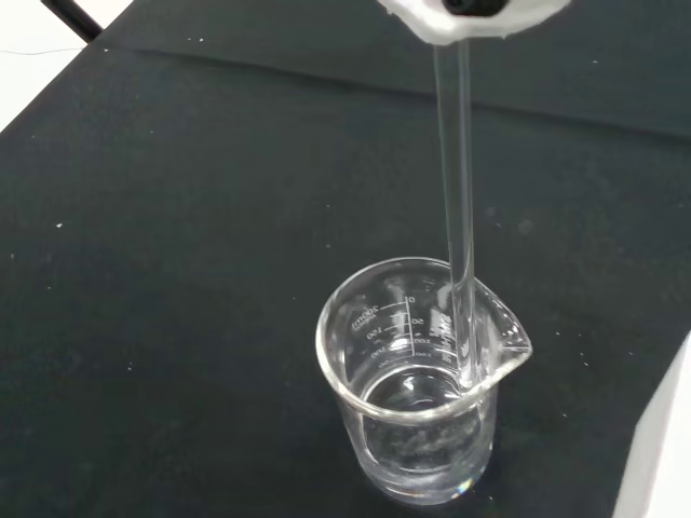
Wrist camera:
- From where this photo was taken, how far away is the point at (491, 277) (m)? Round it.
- 0.37 metres
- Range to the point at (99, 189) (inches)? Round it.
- 18 inches
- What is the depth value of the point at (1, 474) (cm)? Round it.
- 33 centimetres
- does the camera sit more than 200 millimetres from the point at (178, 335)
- Yes
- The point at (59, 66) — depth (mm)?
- 1794 millimetres
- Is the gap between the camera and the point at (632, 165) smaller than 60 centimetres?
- Yes
